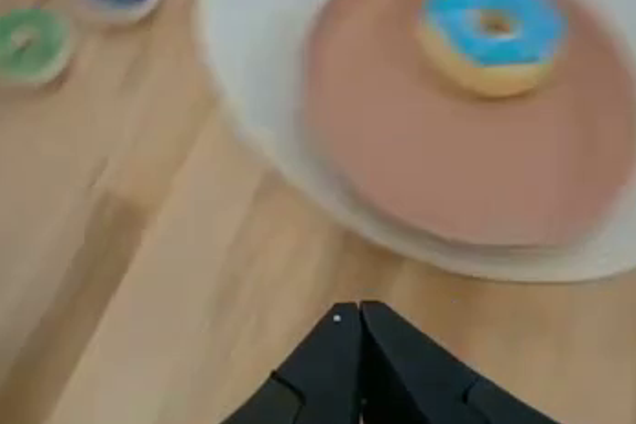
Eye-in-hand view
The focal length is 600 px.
**Gripper needs to go left or right to reach the small teal-iced donut at (493, 21)?**
right

**Based on the wrist camera, what up or down move of the end effector aligns it with the small teal-iced donut at (493, 21) in meters? Round it. Digits only. Count down as positive.**
-0.05

**What is the remaining forward travel for the fingers to reach the small teal-iced donut at (493, 21) in meters? Round it. Digits only.**
0.27

